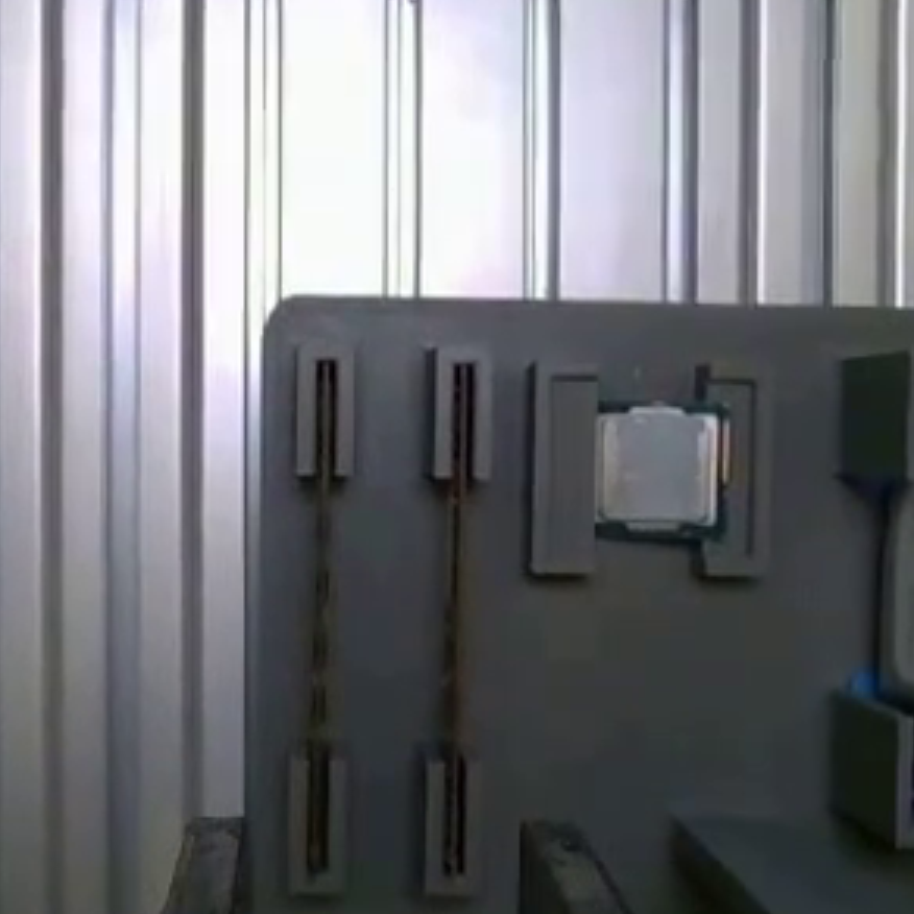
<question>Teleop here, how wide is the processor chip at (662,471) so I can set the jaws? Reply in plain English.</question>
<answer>Close to 3.3 centimetres.</answer>
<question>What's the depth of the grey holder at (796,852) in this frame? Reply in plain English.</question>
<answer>Looks like 31.9 centimetres.</answer>
